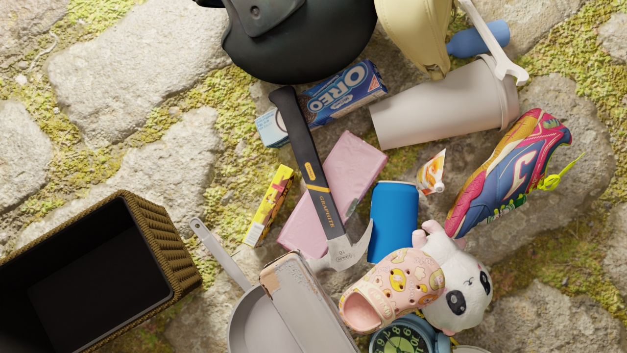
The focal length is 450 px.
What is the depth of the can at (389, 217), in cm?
75.8
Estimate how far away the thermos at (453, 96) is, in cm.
75.7
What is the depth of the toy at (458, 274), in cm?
72.7
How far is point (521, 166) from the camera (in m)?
0.645
